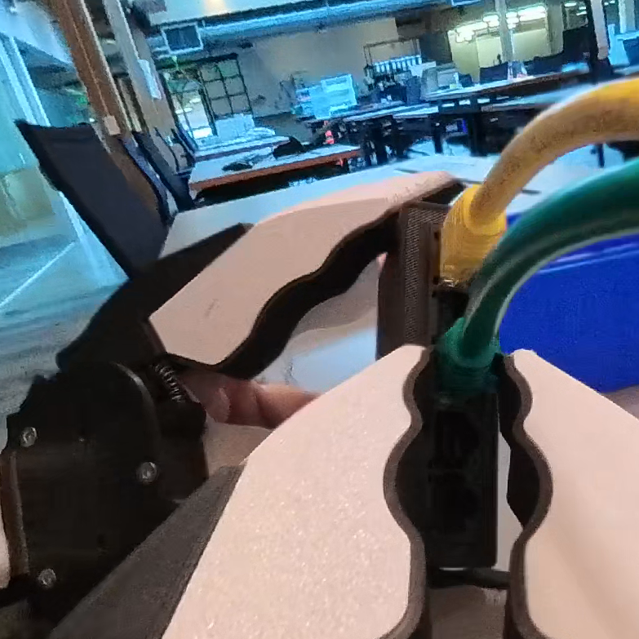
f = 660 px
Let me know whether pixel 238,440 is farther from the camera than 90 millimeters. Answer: Yes.
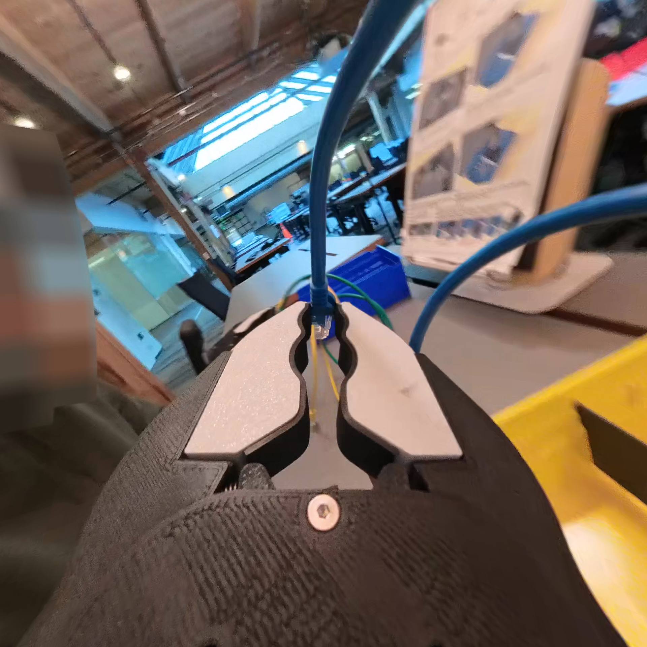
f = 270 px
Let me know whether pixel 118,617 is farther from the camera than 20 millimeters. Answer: Yes.
